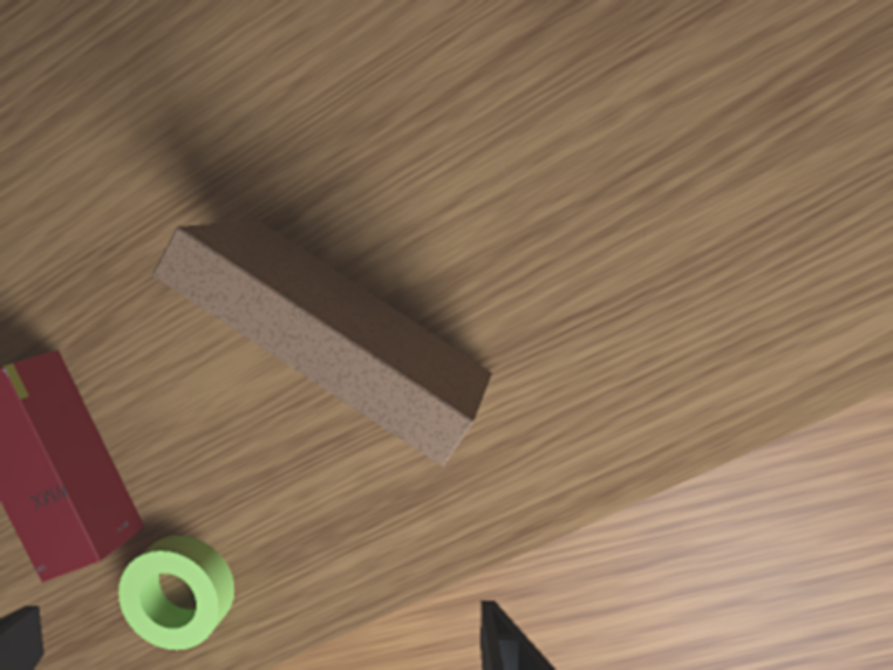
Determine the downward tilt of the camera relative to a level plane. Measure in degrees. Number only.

76

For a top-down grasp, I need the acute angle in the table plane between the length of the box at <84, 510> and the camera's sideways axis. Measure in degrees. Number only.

67

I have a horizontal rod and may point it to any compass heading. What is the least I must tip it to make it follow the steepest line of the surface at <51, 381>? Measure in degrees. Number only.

90

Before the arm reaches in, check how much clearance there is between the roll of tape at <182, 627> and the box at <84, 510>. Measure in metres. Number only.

0.011

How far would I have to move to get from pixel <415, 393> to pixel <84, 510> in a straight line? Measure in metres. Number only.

0.198

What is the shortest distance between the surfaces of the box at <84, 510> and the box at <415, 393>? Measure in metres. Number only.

0.113

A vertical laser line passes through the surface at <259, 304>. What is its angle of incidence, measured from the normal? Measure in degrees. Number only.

0

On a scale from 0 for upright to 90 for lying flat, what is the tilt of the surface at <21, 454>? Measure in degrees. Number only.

90

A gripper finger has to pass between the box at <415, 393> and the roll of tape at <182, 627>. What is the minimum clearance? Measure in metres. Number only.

0.144

